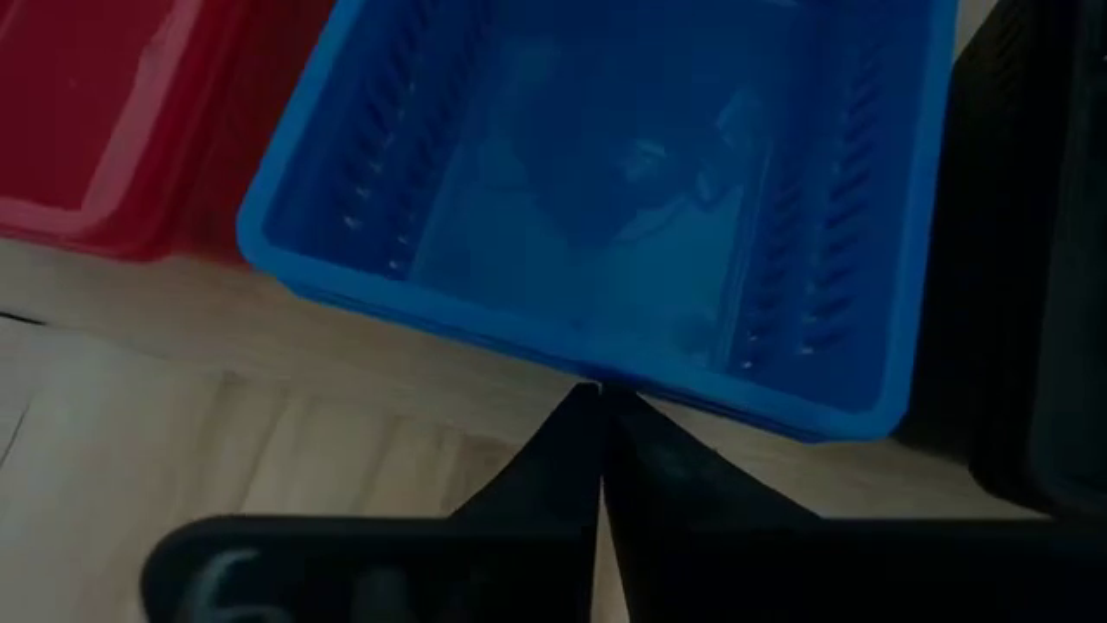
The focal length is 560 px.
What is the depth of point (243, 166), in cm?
12.4
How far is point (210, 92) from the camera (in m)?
0.11
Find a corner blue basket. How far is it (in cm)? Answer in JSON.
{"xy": [606, 184], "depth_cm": 16.7}
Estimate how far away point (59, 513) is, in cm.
18.9
